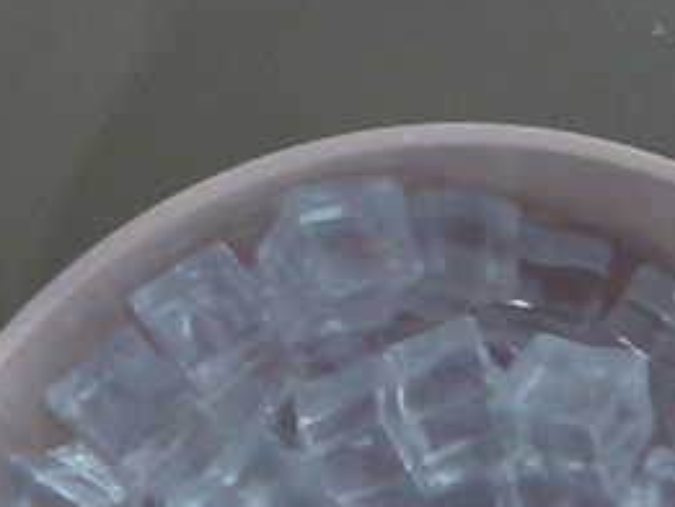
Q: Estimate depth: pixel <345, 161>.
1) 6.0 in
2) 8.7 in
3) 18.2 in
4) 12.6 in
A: 2
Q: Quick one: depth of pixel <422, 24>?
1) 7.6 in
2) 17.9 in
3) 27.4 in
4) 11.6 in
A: 4
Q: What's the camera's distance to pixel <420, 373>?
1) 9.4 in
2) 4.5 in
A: 1
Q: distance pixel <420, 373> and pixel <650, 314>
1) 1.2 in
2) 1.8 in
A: 2
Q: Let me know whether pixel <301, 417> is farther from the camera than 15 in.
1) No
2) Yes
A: 1
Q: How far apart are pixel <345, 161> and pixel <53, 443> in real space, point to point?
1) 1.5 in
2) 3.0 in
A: 2
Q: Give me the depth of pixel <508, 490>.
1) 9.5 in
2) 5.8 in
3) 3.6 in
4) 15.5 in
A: 1
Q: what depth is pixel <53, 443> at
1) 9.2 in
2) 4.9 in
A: 1
